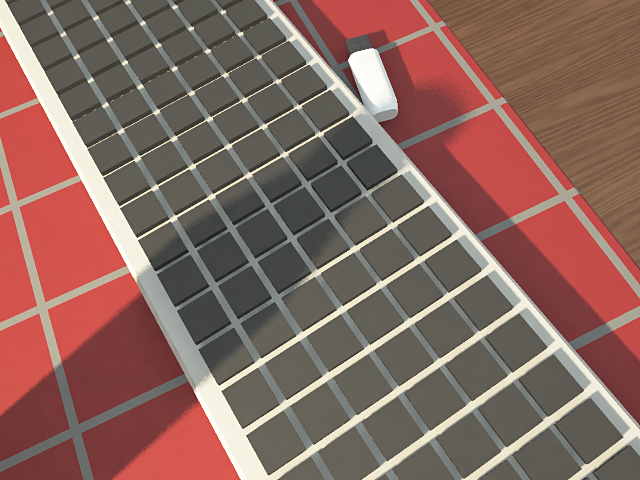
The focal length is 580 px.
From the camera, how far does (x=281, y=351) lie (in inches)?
8.86

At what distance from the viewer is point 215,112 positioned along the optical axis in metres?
0.274

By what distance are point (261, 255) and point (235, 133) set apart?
62 millimetres

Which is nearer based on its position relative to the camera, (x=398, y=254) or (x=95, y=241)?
(x=398, y=254)

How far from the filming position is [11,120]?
302mm

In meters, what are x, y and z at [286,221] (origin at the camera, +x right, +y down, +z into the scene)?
(-0.014, -0.008, 0.245)

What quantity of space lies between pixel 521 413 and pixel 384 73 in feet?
0.555

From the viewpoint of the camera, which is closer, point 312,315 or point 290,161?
point 312,315

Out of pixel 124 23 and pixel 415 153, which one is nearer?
pixel 415 153

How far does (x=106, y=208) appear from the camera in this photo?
10.17 inches

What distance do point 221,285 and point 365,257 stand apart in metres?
0.060

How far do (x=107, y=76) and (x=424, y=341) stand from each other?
0.200m

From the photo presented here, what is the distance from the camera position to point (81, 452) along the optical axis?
228 mm

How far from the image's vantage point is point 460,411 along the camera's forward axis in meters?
0.211

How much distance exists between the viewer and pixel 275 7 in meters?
0.302

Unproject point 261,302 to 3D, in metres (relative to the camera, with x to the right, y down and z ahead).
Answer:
(-0.023, 0.025, 0.232)

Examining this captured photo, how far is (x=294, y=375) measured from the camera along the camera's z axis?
21.8cm

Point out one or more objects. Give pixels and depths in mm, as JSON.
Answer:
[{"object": "plug", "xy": [371, 79], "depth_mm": 283}]
